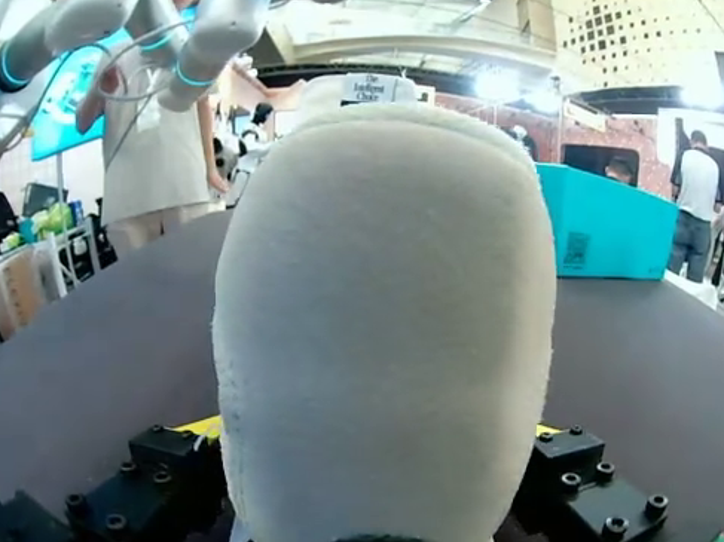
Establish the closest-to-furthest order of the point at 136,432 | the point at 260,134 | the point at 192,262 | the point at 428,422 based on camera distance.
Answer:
the point at 428,422, the point at 136,432, the point at 192,262, the point at 260,134

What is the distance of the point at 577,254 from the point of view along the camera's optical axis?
0.334 meters

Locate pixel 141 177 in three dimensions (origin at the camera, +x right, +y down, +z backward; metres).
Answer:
(-0.658, -0.299, -0.744)

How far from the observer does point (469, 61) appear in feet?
16.825

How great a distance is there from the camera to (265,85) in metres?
6.080

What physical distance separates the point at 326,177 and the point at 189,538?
13.2cm

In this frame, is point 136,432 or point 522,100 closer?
point 136,432

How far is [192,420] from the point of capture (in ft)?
0.432

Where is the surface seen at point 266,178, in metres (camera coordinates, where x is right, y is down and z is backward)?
(-0.016, -0.016, -0.051)

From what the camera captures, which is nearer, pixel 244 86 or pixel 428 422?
pixel 428 422

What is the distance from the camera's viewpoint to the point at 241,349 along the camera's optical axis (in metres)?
0.048

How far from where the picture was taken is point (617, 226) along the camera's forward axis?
0.323 meters

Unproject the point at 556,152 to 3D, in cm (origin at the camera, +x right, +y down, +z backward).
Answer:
(378.2, -244.7, -499.7)

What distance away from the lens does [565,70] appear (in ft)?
13.564

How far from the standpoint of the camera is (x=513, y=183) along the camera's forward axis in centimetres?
4.8

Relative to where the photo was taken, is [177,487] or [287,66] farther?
[287,66]

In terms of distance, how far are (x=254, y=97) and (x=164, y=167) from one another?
6.218 meters

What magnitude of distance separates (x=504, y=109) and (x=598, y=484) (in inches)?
269.44

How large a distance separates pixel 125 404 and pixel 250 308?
0.165 m

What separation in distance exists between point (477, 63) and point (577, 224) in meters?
6.727

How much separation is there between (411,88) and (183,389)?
0.725 ft

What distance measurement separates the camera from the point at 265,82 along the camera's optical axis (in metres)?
6.055

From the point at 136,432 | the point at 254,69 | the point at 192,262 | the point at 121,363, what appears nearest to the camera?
the point at 136,432
